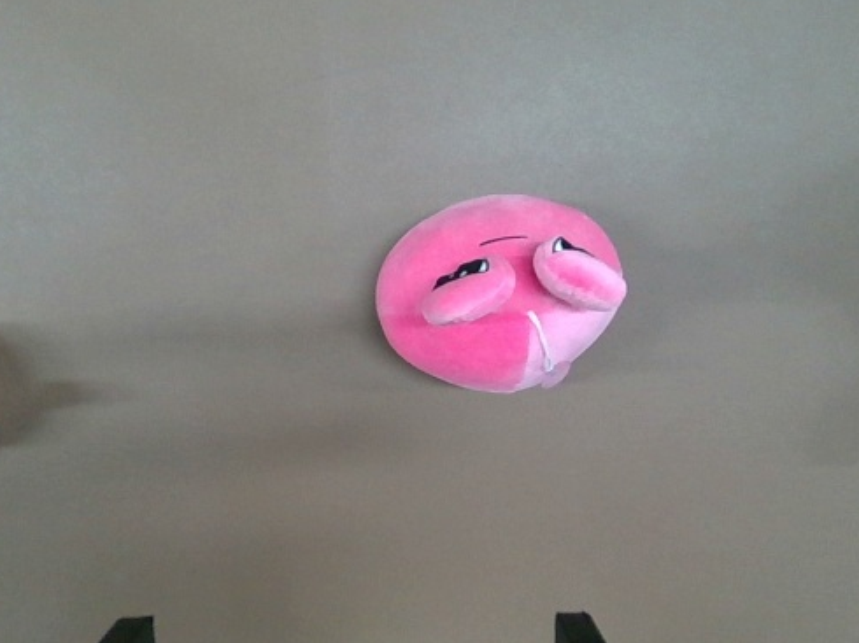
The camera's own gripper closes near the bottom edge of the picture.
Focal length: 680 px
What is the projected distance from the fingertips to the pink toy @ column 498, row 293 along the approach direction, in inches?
About 10.3 in
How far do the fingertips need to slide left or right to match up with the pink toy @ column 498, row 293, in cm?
7.3 cm to the right
